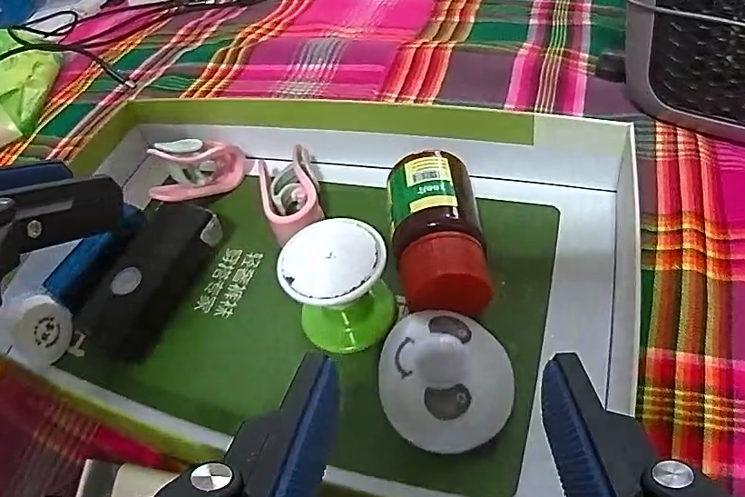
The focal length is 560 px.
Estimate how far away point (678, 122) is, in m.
0.241
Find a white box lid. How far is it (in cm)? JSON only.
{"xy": [602, 237], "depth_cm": 20.3}
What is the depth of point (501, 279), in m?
0.194
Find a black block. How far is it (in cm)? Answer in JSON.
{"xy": [149, 283], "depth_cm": 17.9}
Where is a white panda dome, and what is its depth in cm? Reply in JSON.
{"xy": [444, 382], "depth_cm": 14.7}
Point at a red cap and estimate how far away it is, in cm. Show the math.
Pixel: (447, 274)
Opposite edges: (399, 274), (489, 274)
Size in the image = 489 − 399 = 90 px
Actual size ≈ 2.7 cm
Depth = focal length × actual size / size in the image = 560 × 2.7 / 90 = 16.8 cm
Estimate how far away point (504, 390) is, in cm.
15.3
